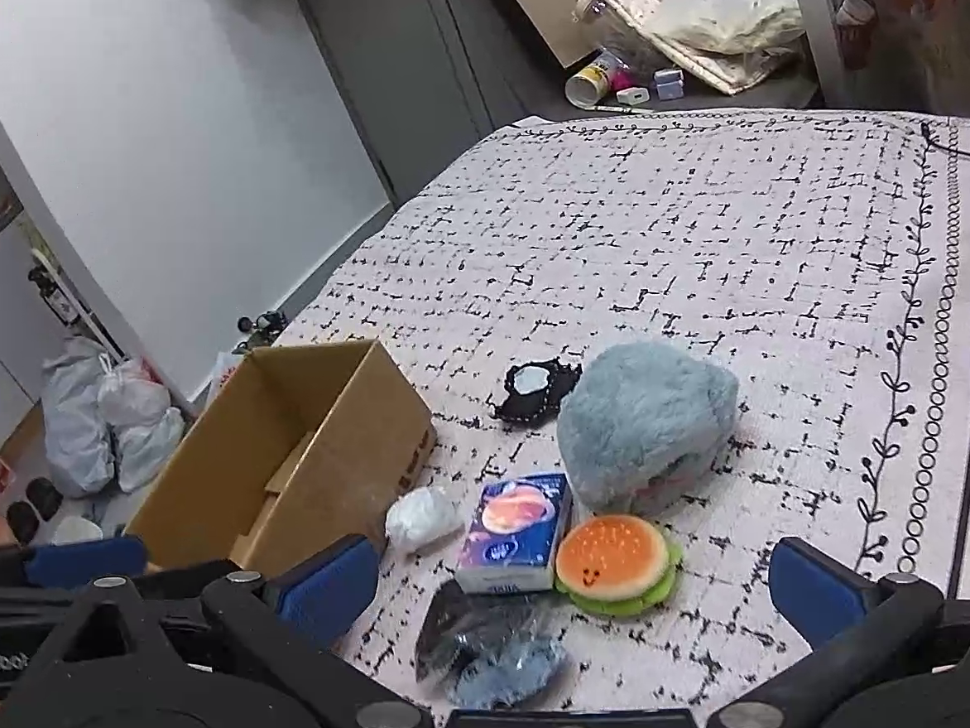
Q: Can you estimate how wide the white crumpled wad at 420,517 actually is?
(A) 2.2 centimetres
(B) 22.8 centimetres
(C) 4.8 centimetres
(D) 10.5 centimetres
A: (C)
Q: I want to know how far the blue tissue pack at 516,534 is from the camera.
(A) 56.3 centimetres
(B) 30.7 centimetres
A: (B)
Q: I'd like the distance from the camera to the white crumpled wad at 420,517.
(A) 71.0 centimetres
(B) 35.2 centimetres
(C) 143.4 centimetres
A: (B)
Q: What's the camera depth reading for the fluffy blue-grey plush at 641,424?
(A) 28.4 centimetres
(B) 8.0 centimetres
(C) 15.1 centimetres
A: (A)
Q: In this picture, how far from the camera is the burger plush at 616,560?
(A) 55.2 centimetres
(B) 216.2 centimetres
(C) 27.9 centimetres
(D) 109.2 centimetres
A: (C)
